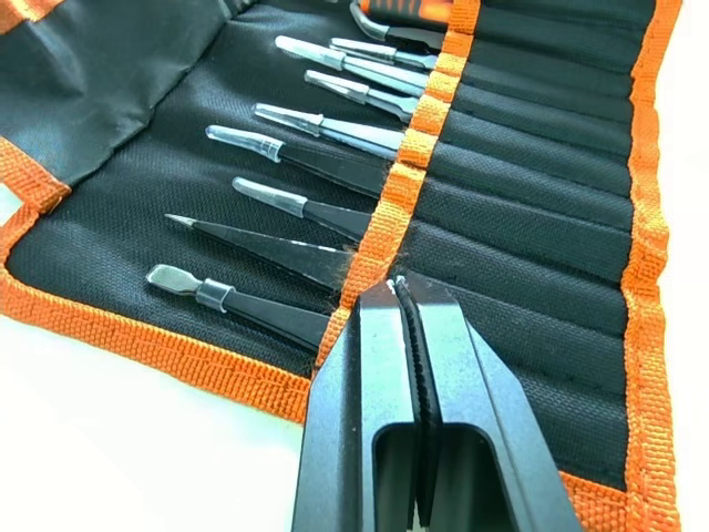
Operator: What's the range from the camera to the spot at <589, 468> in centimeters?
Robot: 8.9 cm
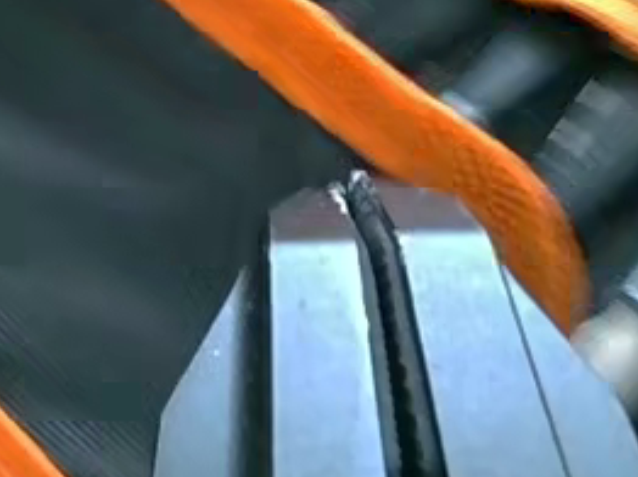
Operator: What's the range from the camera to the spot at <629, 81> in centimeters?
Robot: 11.6 cm
